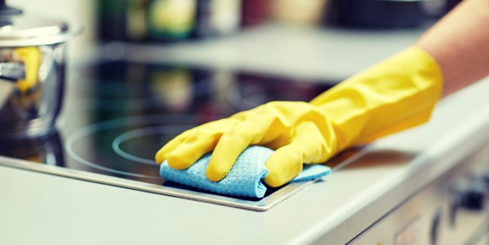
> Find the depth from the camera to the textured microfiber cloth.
Approx. 91.4 cm.
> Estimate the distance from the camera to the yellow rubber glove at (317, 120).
Approx. 101.2 cm.
